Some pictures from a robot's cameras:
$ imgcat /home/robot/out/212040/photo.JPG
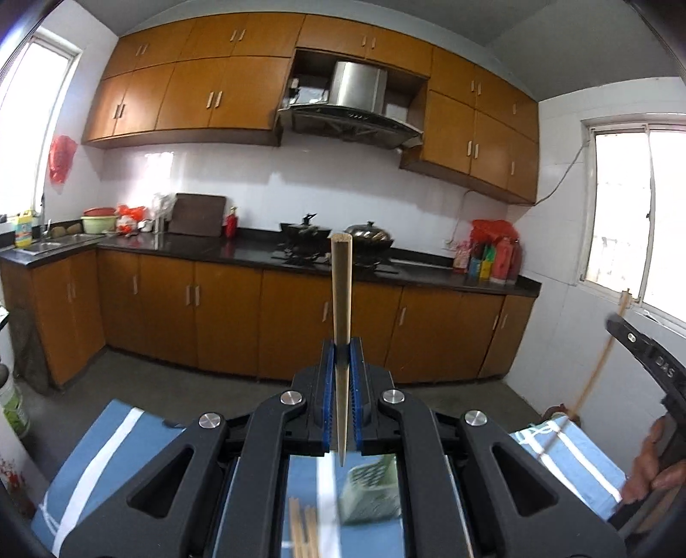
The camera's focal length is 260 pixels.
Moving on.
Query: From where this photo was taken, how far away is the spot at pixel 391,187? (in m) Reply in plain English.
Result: Somewhere near 1.86 metres.
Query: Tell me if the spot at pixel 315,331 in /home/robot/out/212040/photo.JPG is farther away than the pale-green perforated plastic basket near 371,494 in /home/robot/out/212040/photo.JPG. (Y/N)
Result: Y
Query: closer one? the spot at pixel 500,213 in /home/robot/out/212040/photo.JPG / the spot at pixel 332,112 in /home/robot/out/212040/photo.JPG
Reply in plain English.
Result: The spot at pixel 332,112 in /home/robot/out/212040/photo.JPG, it seems.
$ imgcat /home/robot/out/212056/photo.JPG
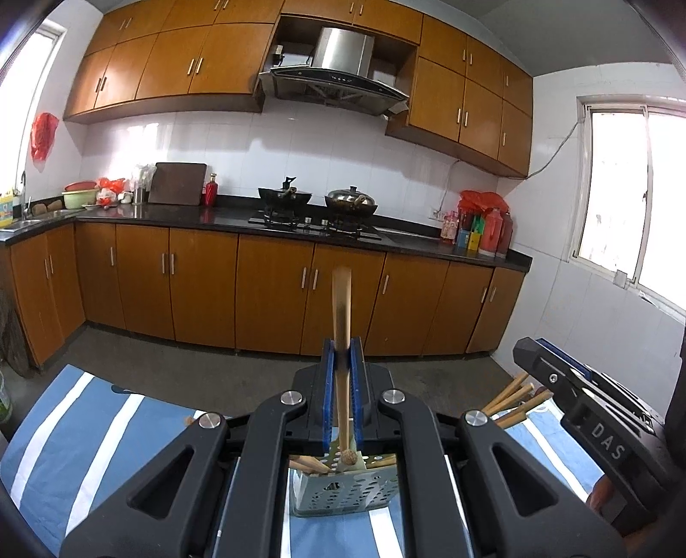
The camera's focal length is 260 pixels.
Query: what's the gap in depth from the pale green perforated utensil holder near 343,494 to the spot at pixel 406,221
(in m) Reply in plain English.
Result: Looks like 1.72 metres.
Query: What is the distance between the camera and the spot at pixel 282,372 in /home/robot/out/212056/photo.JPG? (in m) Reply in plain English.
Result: It's 1.40 metres away.
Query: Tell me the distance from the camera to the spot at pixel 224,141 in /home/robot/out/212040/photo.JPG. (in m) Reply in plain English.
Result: Roughly 1.53 metres.
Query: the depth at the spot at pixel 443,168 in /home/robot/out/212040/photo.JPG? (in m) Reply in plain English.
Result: About 1.55 metres.
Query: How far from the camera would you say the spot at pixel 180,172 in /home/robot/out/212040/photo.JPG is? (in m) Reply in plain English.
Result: It's about 1.59 metres away.
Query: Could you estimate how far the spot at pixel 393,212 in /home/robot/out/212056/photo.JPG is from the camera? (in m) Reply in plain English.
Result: Roughly 1.90 metres.
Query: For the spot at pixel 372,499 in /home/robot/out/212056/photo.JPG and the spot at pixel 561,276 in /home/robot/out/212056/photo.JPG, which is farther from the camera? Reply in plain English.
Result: I think the spot at pixel 561,276 in /home/robot/out/212056/photo.JPG.
